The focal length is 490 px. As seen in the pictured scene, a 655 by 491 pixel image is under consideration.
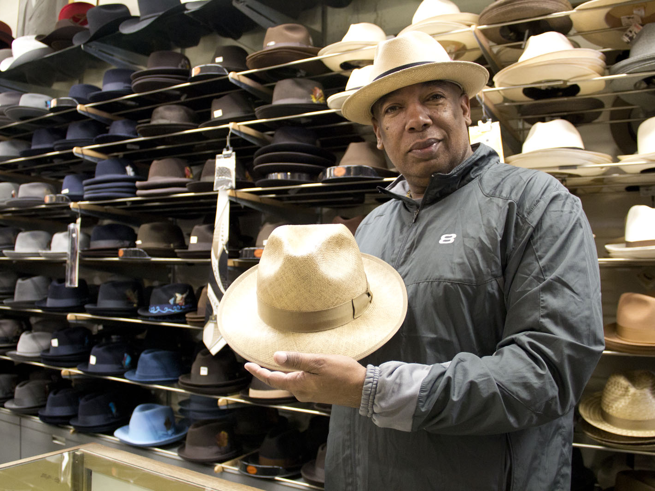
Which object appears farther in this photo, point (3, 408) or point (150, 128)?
point (3, 408)

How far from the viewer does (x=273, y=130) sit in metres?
2.96

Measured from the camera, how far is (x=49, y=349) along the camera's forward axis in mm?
3847

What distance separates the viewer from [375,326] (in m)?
1.06

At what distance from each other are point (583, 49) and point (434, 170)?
1.17 meters

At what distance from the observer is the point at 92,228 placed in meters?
4.02

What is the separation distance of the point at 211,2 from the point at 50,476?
260cm

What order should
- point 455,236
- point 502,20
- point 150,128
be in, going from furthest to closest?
point 150,128 → point 502,20 → point 455,236

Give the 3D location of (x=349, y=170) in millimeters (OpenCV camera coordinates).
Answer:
(105, -363, 2353)

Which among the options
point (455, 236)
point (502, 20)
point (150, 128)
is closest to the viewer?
point (455, 236)

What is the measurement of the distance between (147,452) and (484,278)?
2779 mm

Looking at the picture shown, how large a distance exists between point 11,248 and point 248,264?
2690 millimetres

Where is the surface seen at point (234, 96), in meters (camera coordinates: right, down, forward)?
(-0.56, -0.89, 2.93)

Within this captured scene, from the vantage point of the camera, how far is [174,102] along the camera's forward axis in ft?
10.7

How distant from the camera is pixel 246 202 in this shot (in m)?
2.80

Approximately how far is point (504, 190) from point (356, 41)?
1.59 m

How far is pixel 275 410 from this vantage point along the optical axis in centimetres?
309

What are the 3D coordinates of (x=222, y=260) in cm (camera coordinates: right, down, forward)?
(-58, 8, 269)

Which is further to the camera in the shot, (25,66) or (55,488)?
(25,66)

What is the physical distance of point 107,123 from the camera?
3625 millimetres

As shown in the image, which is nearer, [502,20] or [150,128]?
[502,20]

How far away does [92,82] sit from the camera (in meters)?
4.52

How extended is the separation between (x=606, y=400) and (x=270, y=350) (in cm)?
162
